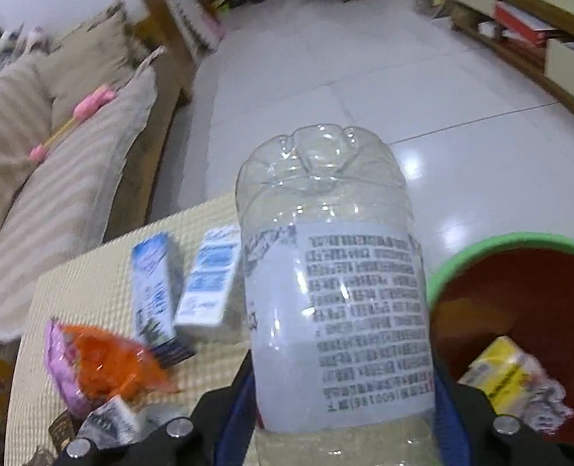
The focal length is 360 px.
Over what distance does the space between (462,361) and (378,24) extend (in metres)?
2.235

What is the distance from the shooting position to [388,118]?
1241 mm

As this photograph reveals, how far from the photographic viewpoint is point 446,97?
122.8 cm

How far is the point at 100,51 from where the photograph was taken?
1.382 metres

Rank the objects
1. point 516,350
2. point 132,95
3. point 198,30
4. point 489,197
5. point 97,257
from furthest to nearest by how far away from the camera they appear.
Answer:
point 198,30
point 132,95
point 489,197
point 97,257
point 516,350

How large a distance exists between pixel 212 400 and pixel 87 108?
156.8cm

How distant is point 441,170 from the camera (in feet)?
3.245

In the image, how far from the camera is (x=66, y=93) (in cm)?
137.5

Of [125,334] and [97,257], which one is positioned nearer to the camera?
[125,334]

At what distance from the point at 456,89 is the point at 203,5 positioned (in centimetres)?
288.8

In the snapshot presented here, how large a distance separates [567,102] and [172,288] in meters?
1.387

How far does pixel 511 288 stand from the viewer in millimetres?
284

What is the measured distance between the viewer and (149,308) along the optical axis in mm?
332

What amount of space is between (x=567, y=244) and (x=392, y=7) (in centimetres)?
258.0

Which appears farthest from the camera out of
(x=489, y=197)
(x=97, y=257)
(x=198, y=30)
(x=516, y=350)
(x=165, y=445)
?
(x=198, y=30)

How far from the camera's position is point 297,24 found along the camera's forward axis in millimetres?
2432

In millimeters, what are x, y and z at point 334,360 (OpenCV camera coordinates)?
(11, 30, 82)

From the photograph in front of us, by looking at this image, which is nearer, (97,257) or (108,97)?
(97,257)

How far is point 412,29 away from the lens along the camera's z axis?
179.3cm

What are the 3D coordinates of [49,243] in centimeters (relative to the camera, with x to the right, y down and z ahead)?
(-56.9, 1.0, 72.4)

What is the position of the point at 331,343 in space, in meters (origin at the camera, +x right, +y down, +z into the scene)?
(0.010, 0.027, 0.083)

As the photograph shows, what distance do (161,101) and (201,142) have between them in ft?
0.891

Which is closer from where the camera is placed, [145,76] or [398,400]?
[398,400]
